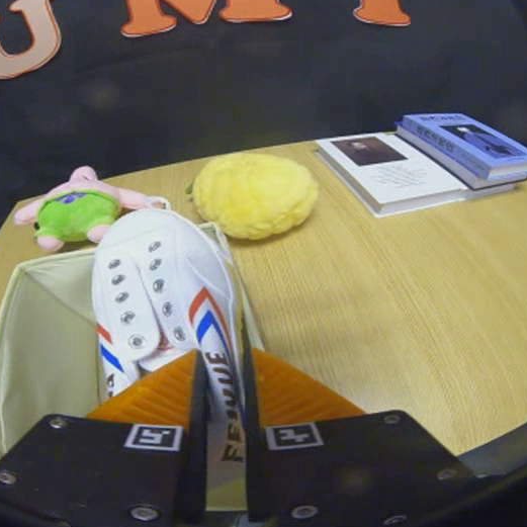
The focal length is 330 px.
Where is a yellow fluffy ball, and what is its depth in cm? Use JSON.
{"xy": [254, 187], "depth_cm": 39.3}
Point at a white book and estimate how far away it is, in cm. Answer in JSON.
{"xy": [399, 182], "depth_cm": 48.1}
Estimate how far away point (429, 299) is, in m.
0.334
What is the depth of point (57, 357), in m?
0.269
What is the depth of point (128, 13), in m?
0.511
